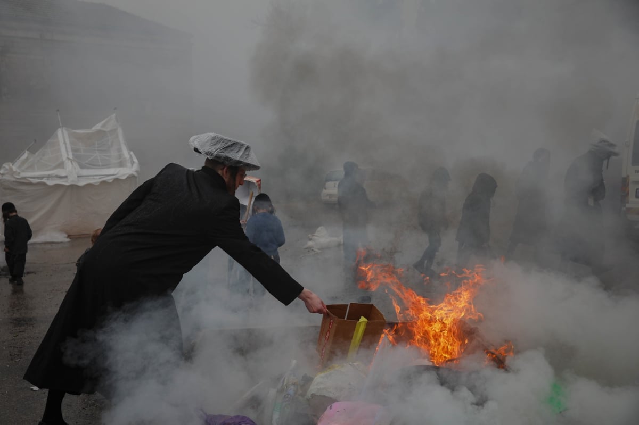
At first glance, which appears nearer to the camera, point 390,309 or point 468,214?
point 390,309

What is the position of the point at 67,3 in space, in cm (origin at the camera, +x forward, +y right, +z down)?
(1241, -655, -545)

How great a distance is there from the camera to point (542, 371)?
2.25 meters

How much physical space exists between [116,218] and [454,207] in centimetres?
543

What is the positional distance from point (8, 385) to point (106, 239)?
5.79 feet

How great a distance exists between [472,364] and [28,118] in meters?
16.4

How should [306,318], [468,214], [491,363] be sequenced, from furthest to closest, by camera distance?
[468,214] > [306,318] > [491,363]

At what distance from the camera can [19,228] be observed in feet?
19.8

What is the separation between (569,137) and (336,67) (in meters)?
3.01

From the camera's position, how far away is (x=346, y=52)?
6262 millimetres

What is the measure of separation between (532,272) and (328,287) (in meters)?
2.22

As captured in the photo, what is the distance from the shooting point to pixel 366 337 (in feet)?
8.00

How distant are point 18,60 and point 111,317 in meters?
14.7

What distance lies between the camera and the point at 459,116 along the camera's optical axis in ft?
18.0

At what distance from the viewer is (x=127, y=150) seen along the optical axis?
941 cm

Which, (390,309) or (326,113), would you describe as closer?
(390,309)

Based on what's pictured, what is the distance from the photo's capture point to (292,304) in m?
3.96

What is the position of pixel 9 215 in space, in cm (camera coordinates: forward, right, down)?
(617, -400, 3)

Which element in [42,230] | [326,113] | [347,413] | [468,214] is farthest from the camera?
[42,230]

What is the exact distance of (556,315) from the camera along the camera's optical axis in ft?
9.79

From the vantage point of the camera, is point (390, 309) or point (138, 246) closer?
point (138, 246)

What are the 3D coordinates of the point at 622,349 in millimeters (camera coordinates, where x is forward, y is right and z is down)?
(2619, 1665, 751)

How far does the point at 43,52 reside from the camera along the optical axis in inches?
514
